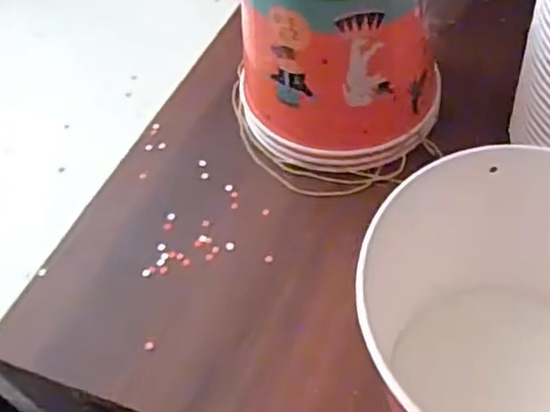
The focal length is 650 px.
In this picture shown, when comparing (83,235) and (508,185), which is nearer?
(508,185)

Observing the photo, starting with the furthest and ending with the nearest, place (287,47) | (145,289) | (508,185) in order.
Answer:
(145,289)
(287,47)
(508,185)

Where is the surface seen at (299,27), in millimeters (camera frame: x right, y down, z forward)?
(17, -116, 413)

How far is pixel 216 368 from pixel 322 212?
0.128 m

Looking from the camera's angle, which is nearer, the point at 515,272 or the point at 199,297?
the point at 515,272

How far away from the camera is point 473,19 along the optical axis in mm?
600

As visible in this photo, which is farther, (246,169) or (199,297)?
(246,169)

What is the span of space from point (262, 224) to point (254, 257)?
1.07 inches

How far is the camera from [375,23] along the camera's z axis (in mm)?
411

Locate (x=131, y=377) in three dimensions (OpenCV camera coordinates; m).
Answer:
(-0.084, 0.103, 0.432)

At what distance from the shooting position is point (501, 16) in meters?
0.598

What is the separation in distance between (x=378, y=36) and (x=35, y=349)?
11.75 inches

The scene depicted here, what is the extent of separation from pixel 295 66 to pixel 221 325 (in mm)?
180

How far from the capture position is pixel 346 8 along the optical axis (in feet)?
1.321

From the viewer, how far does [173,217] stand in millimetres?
506

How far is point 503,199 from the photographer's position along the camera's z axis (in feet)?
1.143

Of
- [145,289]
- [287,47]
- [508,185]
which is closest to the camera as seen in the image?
[508,185]

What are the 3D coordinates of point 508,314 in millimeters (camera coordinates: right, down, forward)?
(136, 62, 367)

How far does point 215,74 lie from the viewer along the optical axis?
58.8cm

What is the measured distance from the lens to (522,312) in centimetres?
36.3

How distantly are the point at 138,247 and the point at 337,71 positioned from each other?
191 mm

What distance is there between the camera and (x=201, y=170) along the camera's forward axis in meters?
0.529

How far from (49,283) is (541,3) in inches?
15.42
